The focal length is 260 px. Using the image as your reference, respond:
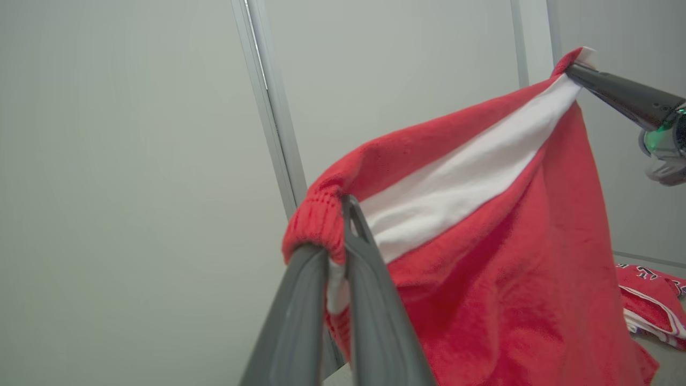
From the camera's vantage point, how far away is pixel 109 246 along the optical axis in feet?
1.528

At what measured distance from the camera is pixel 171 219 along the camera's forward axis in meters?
0.511

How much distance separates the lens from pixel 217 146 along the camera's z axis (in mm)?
532

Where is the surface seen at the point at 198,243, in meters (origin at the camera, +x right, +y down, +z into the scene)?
(-0.297, 0.122, 0.536)

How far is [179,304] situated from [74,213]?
0.827ft

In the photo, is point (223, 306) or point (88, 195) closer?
point (88, 195)

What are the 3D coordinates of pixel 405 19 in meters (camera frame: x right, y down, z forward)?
(0.160, -0.422, 0.672)

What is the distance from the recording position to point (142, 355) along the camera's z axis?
1.625 feet

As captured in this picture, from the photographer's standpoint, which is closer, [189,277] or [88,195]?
[88,195]

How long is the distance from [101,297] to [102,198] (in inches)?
7.24

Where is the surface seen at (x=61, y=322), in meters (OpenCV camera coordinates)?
(-0.498, 0.246, 0.434)

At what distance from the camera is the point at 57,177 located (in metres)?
0.426

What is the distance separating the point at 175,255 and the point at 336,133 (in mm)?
422

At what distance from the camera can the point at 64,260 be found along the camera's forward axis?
435mm

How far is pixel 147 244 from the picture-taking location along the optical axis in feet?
1.620

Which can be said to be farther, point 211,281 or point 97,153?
point 211,281

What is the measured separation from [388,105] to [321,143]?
0.210 metres

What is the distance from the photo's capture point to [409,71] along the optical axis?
0.688 m

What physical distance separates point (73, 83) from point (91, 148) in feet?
0.373

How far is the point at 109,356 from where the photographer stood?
46.8cm

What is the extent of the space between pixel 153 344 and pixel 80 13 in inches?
24.53
